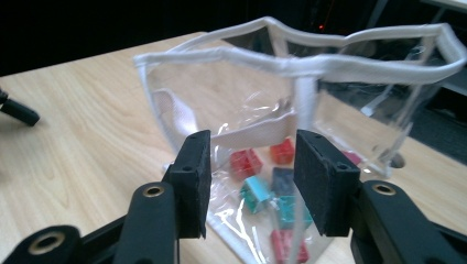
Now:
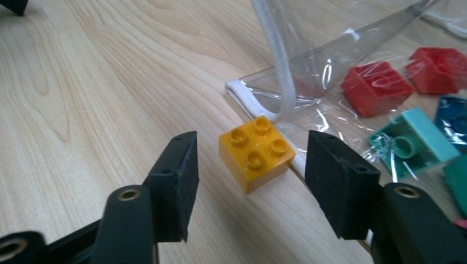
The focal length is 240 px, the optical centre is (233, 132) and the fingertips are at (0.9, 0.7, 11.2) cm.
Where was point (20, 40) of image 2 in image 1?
[32, 143]
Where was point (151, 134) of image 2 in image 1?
[118, 198]
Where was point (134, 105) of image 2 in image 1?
[108, 181]
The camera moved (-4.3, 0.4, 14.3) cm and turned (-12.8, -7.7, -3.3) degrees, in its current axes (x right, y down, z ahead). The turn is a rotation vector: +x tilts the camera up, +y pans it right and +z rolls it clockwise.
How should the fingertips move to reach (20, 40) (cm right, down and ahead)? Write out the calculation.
Same point in image 1: (32, 143)
Lens distortion: small
Without the rotation = (32, 143) rotated by (12.8, 7.7, 3.3) degrees = (80, 80)
Shift in x = 80 - 20 = 60 px
Pixels from centre = 80 - 233 = -153 px
Depth = (focal length × move right - pixels from centre × move ahead) / shift = (240 × (-4.3) - (-153) × 14.3) / 60 = (-1032 - (-2187.9)) / 60 = 1155.9 / 60 = 19.3 cm
Right of the camera = (x - centre x) × depth / focal length = (20 - 233) × 19.3 / 240 = -17.1 cm
Down from the camera = (y - centre y) × depth / focal length = (40 - 132) × 19.3 / 240 = -7.4 cm
Offset = (right, down, depth) - fingertips = (-17.1, -7.4, 19.3) - (0.9, 0.7, 11.2) = (-18.0, -8.1, 8.1) cm
Would the fingertips close on that exact spot? no
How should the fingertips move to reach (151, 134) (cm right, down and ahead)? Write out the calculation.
Same point in image 1: (118, 198)
Lens distortion: small
Without the rotation = (118, 198) rotated by (12.8, 7.7, 3.3) degrees = (157, 136)
Shift in x = 157 - 151 = 6 px, too small to triangulate
Estimated depth ≈ 15.4 cm
Right of the camera = (x - centre x) × depth / focal length = (151 - 233) × 15.4 / 240 = -5.3 cm
Down from the camera = (y - centre y) × depth / focal length = (134 - 132) × 15.4 / 240 = 0.1 cm
Offset = (right, down, depth) - fingertips = (-5.3, 0.1, 15.4) - (0.9, 0.7, 11.2) = (-6.2, -0.6, 4.2) cm
Would the fingertips close on that exact spot? no
